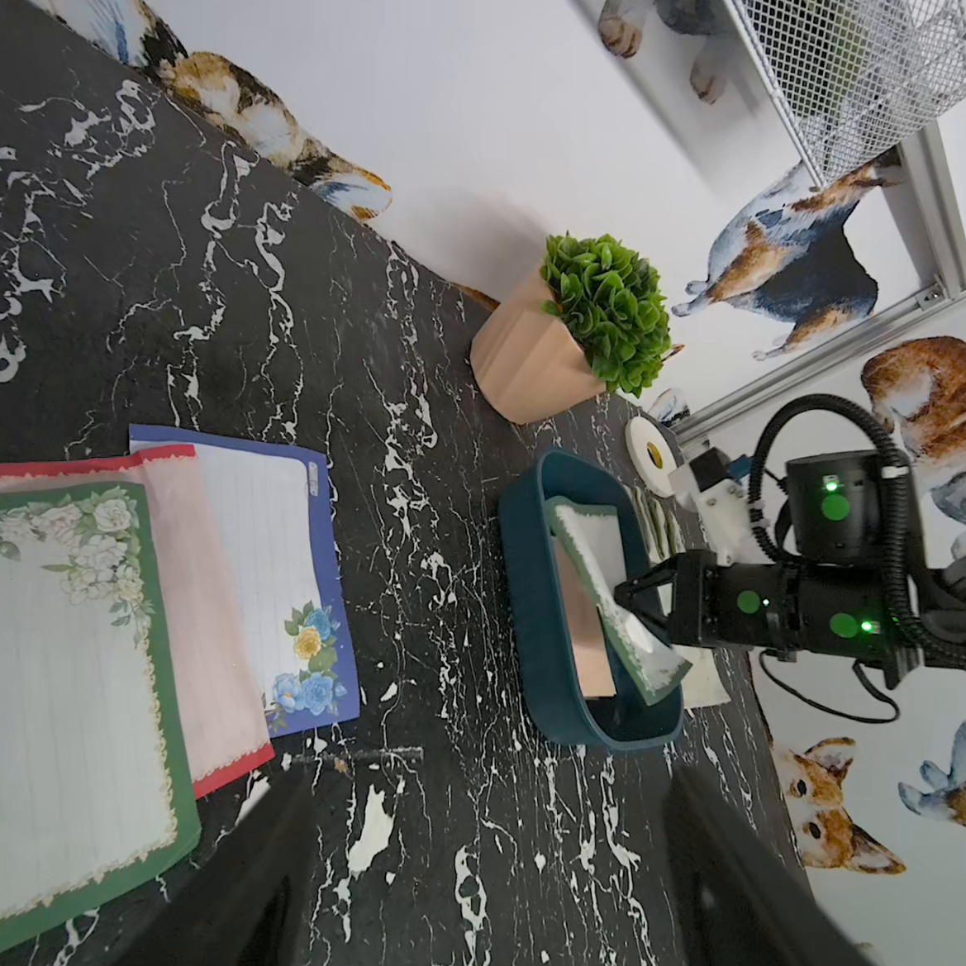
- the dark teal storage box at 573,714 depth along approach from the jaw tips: 23 centimeters.
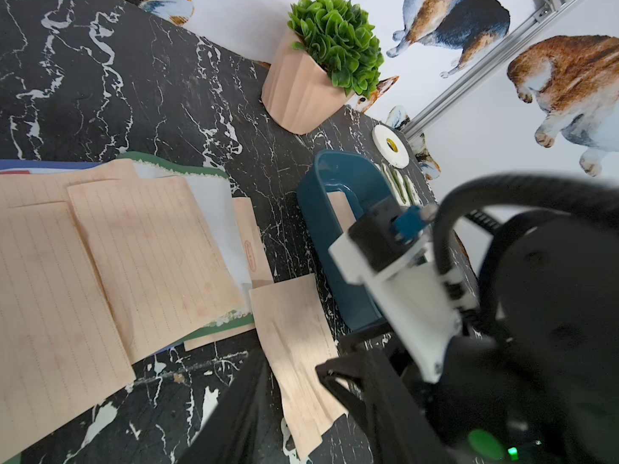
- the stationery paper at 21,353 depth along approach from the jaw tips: 5 centimeters.
